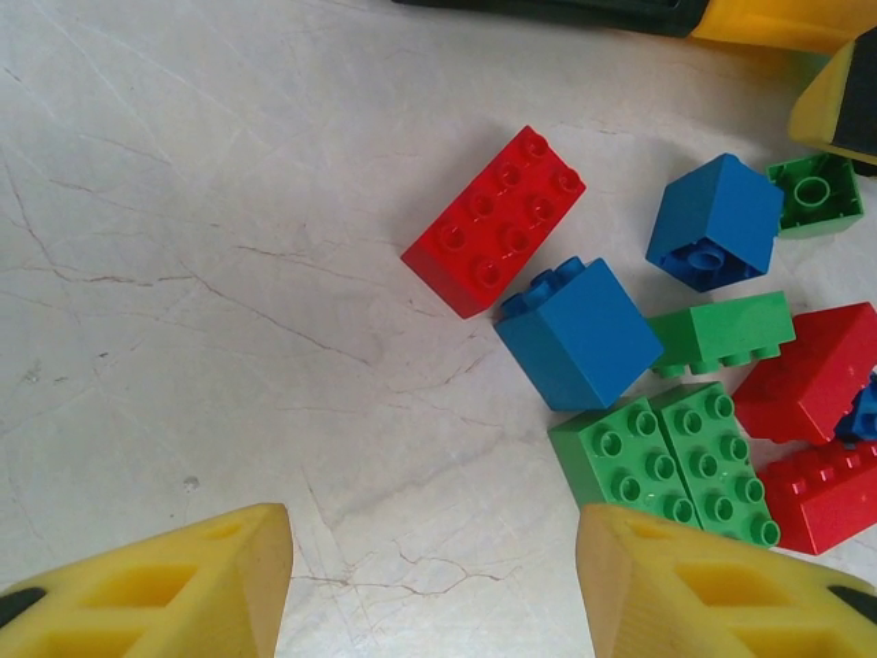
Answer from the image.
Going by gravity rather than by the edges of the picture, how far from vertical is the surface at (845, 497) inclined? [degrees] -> About 88 deg.
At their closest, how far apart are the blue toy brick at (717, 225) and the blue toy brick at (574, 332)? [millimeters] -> About 44 mm.
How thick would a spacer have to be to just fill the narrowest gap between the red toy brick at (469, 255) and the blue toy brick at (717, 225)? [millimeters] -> About 46 mm.
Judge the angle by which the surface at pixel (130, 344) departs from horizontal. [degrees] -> About 0 deg.
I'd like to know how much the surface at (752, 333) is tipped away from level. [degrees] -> About 1 deg.
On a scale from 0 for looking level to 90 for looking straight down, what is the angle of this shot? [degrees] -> About 67 deg.
